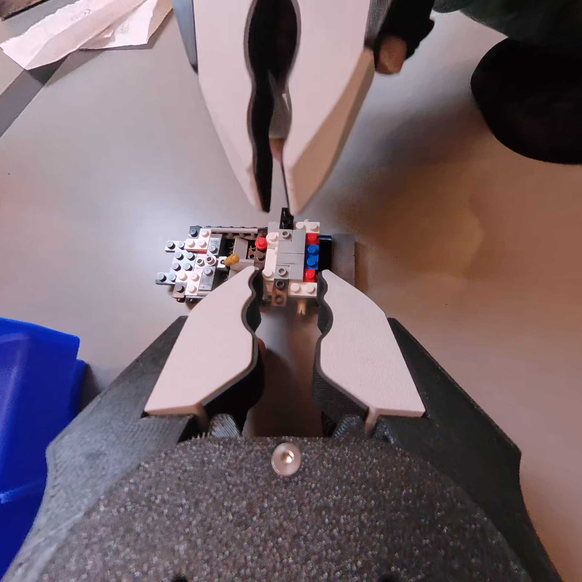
- Looking at this photo, what's the depth of pixel x=579, y=234? Report lengths in cm.
- 15.1 centimetres
- Distance of the counter at x=110, y=188 from the lens? Report lengths in cm.
- 20.5 centimetres
- What distance separates pixel x=112, y=314 from the counter at x=110, y=188? Report lengths in cm.
- 11.4 centimetres
